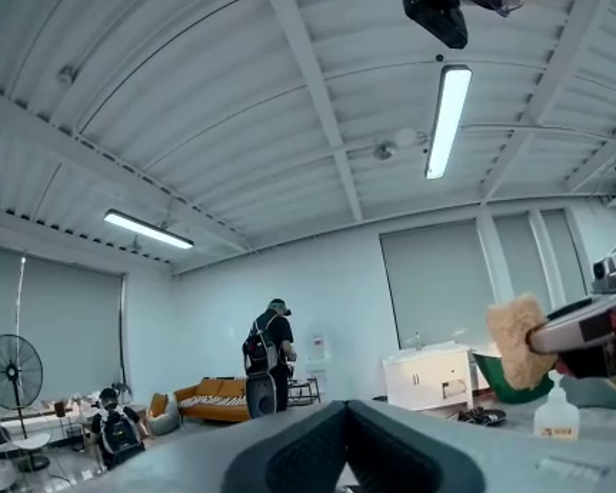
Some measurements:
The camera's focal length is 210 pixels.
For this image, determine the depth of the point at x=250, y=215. Roughly 2.80 meters
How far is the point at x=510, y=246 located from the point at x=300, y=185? Roughly 2.91 meters
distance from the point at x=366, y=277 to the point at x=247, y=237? Roughly 1.86 meters
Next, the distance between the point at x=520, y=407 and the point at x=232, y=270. Roughly 4.09 meters
